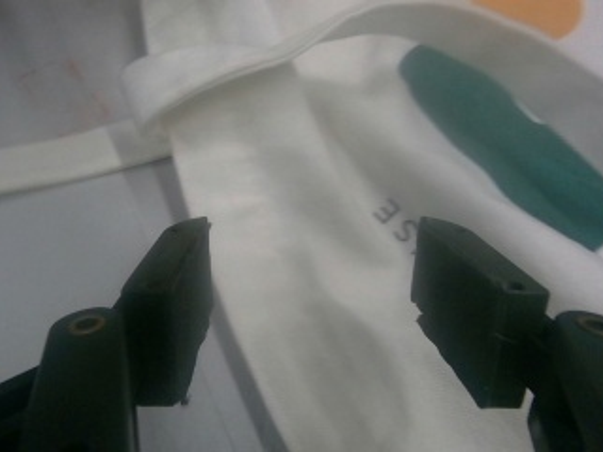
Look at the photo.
The depth of the surface at (57, 424) is 46 mm.
In camera coordinates, the surface at (279, 68) has a depth of 148 mm.
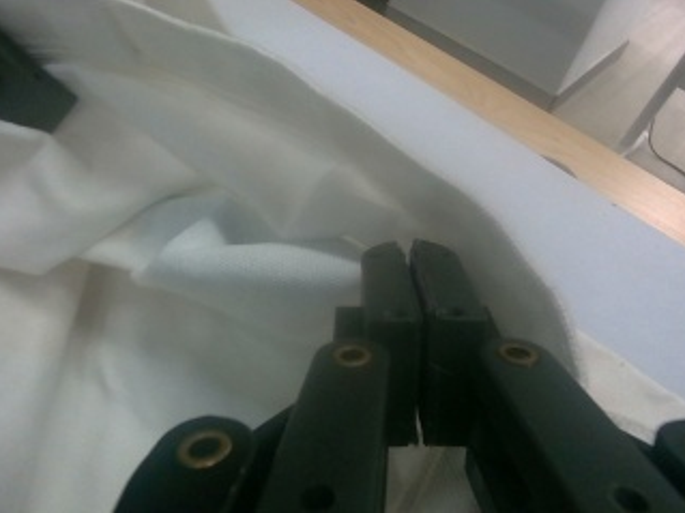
The depth of the surface at (666, 65) is 2076 mm.
In camera coordinates, the surface at (207, 378) has a depth of 186 mm.
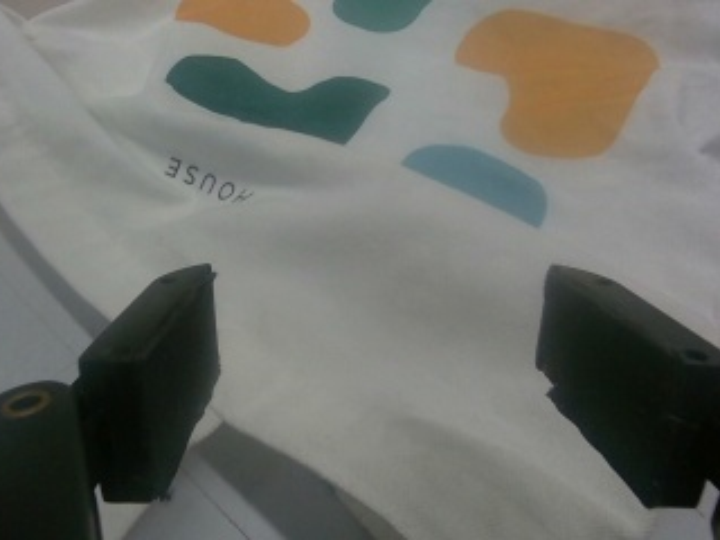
The depth of the surface at (266, 491) is 146 mm.
In camera coordinates, the surface at (3, 136) has a depth of 210 mm.
